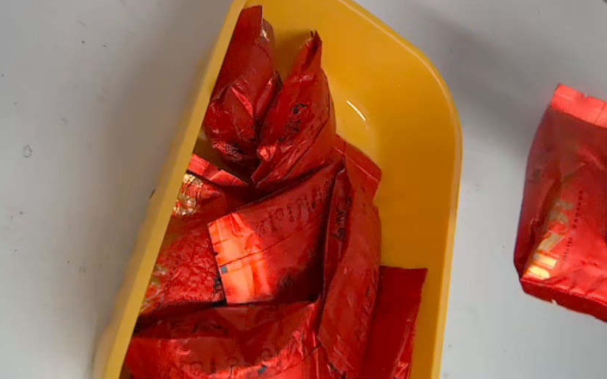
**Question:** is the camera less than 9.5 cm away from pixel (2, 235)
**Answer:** no

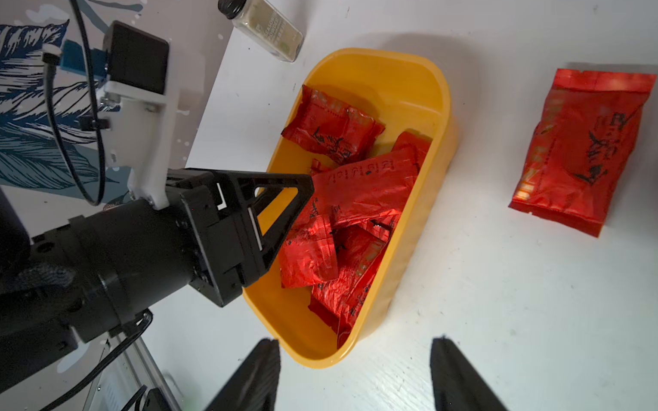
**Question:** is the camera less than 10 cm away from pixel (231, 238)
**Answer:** no

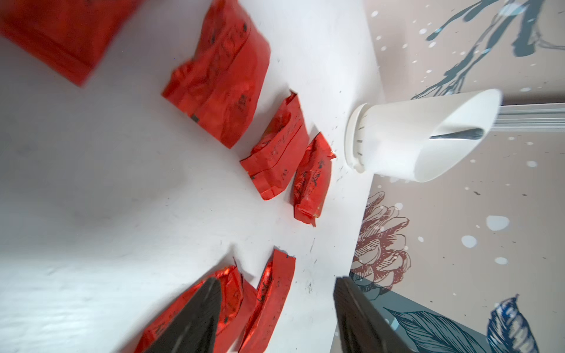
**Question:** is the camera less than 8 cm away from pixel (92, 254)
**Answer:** no

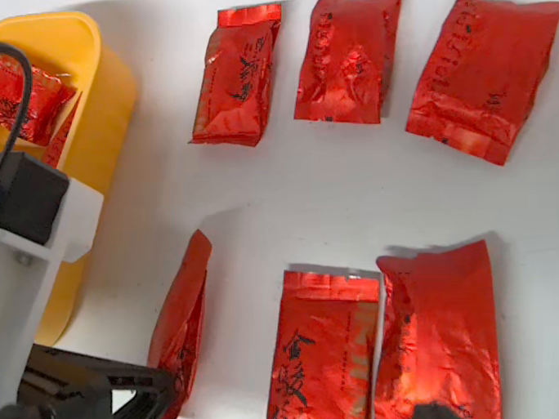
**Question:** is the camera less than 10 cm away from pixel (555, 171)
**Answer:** no

